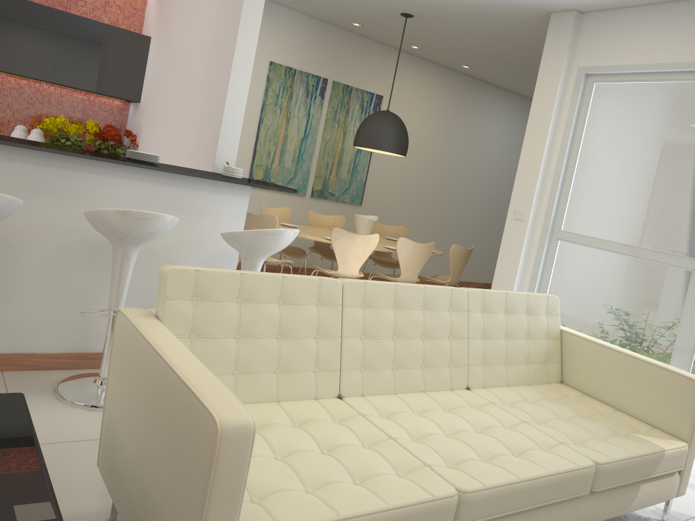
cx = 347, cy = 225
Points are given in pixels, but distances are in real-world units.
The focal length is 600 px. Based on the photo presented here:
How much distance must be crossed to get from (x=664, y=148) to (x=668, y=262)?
881 millimetres

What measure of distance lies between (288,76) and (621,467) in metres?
5.81

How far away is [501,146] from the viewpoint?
31.5 ft

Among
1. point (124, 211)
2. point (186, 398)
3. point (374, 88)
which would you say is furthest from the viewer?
point (374, 88)

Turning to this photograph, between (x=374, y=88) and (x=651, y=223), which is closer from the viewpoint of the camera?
(x=651, y=223)

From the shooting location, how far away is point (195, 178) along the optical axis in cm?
361

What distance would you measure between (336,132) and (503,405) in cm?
538

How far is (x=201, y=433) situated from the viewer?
4.88ft

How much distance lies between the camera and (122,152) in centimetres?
591

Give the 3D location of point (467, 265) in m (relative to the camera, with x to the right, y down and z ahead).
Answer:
(1.93, 0.65, 9.63)

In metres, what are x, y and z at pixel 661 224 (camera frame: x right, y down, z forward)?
(2.41, -0.01, 4.60)

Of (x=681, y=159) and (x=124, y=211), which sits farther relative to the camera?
(x=681, y=159)

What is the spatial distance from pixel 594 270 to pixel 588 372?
1.90 metres

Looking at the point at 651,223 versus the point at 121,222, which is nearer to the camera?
the point at 121,222

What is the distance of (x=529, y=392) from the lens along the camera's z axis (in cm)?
313

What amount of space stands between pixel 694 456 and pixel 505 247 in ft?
9.28

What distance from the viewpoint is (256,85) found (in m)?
7.05

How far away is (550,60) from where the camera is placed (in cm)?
542

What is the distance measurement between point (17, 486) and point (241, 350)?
881mm

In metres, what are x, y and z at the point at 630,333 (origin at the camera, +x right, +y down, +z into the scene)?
(2.22, 0.85, 4.70)

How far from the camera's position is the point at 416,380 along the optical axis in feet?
9.14

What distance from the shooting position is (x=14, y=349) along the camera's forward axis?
321 centimetres

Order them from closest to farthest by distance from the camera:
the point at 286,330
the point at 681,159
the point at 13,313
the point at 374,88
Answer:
the point at 286,330 < the point at 13,313 < the point at 681,159 < the point at 374,88
